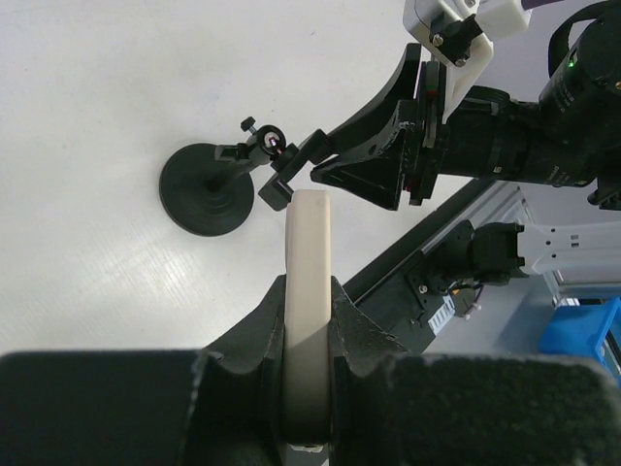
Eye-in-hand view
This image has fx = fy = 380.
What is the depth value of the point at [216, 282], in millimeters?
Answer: 447
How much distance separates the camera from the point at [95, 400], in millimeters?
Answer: 32
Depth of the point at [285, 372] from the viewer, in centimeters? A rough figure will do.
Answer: 9
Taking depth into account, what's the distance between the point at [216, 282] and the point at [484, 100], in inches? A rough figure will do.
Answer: 13
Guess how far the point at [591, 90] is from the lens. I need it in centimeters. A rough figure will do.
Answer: 19
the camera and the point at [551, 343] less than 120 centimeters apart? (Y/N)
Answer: Y
